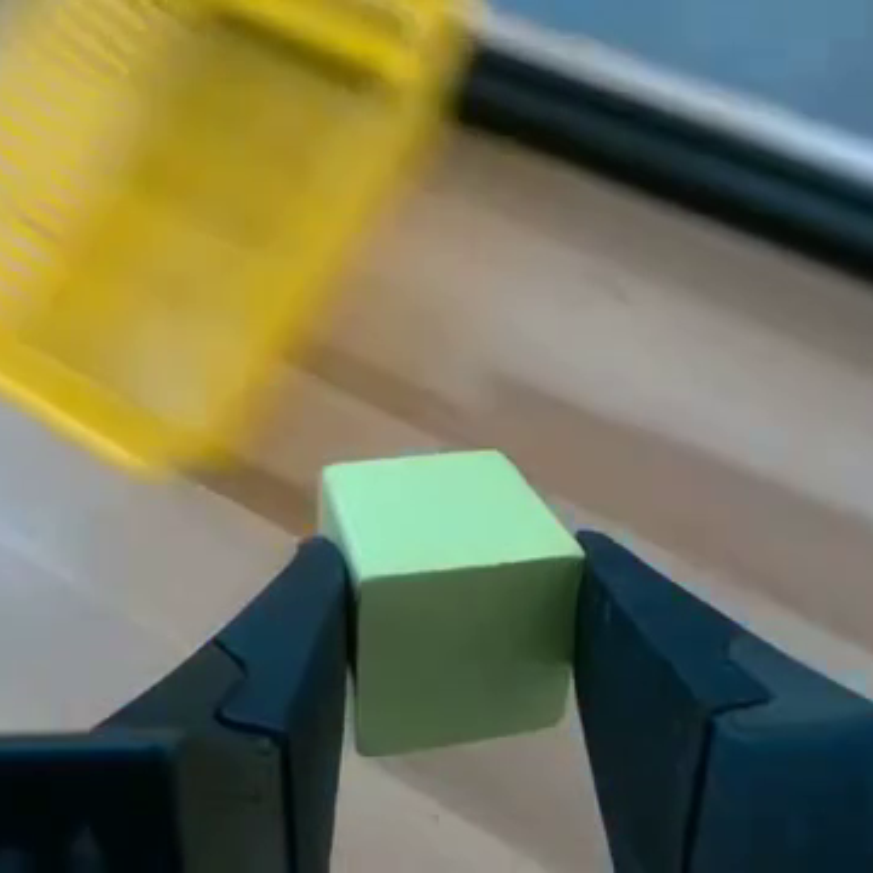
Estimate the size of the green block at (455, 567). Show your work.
Actual span ≈ 3.9 cm
Opposite edges: (437, 453), (482, 738)
Apparent span = √((482 - 437)² + (738 - 453)²) = 289 px
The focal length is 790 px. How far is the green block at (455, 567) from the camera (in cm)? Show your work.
Distance from the camera = focal length · actual span / apparent span = 790 · 3.9 / 289 = 10.7 cm
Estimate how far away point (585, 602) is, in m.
0.093
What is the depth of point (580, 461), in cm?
23.1
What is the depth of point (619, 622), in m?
0.082
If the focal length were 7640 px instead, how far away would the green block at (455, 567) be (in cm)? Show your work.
Distance from the camera = focal length · actual span / apparent span = 7640 · 3.9 / 289 = 103.1 cm
